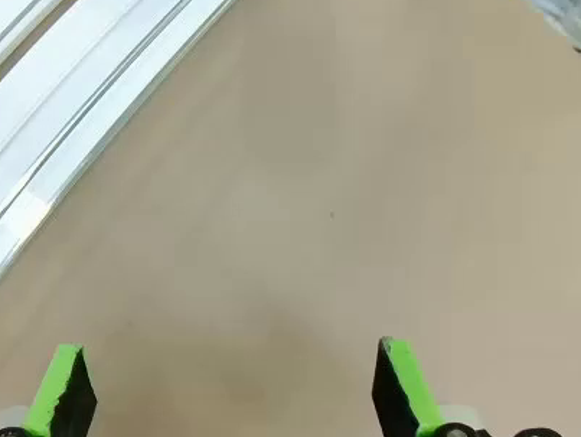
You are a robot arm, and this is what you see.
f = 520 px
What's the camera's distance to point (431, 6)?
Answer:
308 millimeters
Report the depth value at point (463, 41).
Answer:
311 millimeters
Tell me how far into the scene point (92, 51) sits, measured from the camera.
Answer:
247 millimeters
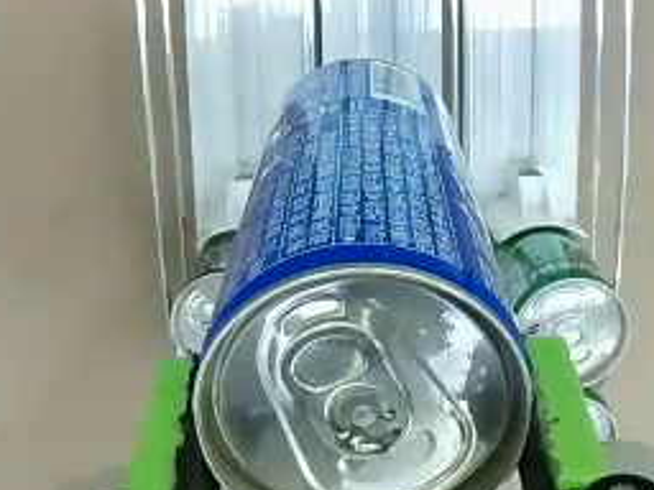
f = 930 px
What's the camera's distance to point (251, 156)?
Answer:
500 millimeters
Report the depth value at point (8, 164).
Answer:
514 millimeters
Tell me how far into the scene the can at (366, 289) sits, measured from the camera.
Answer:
128 millimeters
